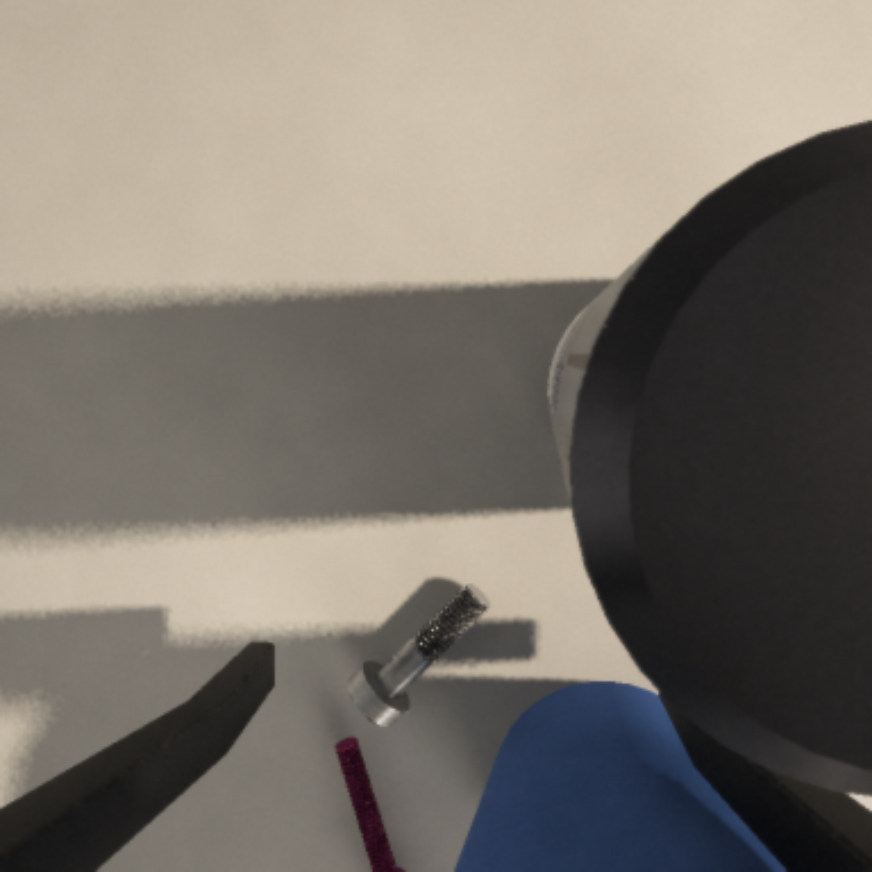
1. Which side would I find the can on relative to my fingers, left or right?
Right.
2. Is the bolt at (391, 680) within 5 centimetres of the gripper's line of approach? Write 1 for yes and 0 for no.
1
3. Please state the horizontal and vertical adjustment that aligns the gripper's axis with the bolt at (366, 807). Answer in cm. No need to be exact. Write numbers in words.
Left by three centimetres, down by four centimetres.
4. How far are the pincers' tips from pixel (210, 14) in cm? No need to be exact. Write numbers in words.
Sixteen centimetres.
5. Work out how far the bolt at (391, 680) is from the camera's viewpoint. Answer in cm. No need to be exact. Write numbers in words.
Nineteen centimetres.
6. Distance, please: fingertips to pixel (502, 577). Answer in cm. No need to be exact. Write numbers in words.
Three centimetres.
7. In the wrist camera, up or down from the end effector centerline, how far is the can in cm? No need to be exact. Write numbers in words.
Up by six centimetres.
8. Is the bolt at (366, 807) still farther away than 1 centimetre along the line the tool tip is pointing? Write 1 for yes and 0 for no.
1
